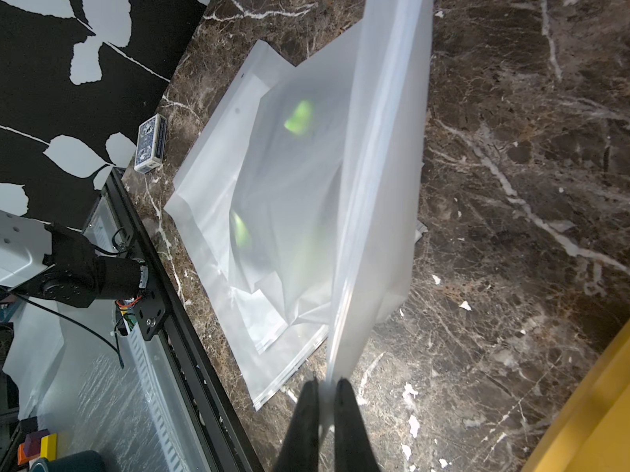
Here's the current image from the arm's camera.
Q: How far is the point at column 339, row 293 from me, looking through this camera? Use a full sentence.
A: The point at column 339, row 293 appears at a camera distance of 89 millimeters.
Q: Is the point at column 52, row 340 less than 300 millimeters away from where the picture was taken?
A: no
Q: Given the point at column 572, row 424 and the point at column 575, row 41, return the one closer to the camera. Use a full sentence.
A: Of the point at column 572, row 424 and the point at column 575, row 41, the shallower in depth is the point at column 572, row 424.
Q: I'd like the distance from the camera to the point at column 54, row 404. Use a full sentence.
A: The image puts the point at column 54, row 404 at a depth of 549 millimeters.
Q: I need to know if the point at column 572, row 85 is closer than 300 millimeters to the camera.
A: yes
